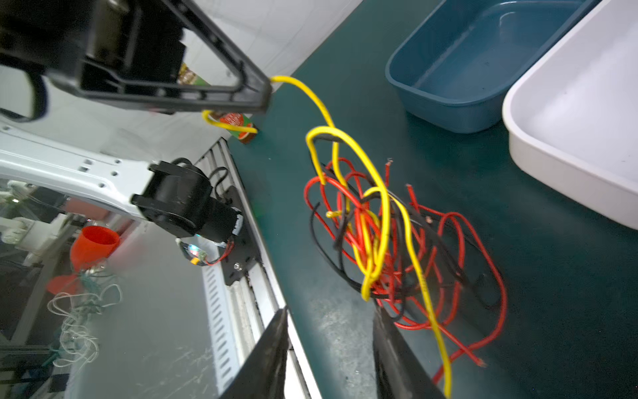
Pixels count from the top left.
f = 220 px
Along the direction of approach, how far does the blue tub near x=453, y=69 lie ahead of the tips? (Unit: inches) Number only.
12.2

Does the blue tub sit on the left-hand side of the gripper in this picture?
No.

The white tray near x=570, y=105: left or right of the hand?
right

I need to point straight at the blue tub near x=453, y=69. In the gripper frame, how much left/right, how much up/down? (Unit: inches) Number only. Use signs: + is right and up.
7.4, 3.5

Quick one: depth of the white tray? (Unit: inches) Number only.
9.2

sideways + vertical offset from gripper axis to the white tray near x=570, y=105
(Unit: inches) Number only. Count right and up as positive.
10.1, 2.3

